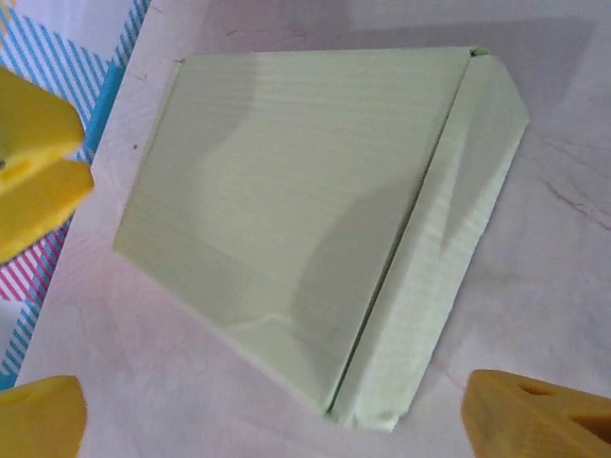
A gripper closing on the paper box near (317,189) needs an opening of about 10.3 centimeters.
